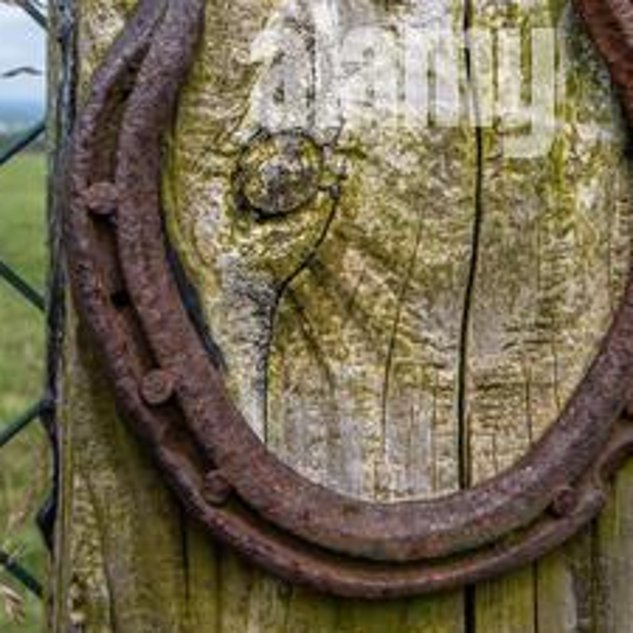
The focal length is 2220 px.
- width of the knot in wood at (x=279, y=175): 2.0cm.
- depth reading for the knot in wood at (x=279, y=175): 45.3cm.
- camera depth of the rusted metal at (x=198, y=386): 44.5cm.
